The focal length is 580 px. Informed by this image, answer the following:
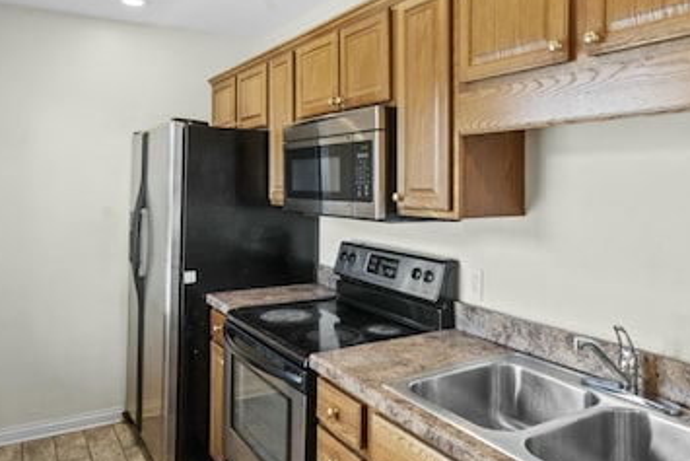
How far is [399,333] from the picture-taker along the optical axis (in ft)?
7.56

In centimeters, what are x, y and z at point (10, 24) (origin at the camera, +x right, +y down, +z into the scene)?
(-192, -119, 319)

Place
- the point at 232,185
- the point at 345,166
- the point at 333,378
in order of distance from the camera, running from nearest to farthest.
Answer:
the point at 333,378, the point at 345,166, the point at 232,185

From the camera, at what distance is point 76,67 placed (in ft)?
11.1

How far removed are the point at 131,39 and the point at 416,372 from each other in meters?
2.85

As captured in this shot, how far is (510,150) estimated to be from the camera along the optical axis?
1973 millimetres

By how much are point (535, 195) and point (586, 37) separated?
698mm

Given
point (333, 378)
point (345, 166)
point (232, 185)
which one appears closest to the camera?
point (333, 378)

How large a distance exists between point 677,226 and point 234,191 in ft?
6.63

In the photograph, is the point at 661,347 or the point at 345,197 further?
the point at 345,197

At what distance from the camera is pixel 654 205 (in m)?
1.67

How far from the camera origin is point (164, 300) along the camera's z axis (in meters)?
2.90

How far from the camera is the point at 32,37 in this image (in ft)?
10.7

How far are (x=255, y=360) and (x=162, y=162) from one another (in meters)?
1.21

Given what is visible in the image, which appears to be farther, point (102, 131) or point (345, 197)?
point (102, 131)

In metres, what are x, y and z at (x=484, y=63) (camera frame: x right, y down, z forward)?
(0.42, -0.51, 1.73)

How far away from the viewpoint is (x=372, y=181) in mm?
2155

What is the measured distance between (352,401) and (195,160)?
1.57 metres

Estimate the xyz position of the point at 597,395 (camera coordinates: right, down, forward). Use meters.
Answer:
(0.71, 0.46, 1.68)

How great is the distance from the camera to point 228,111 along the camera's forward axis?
11.3ft

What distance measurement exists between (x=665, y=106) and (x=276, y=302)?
189 cm

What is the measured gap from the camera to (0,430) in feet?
10.9
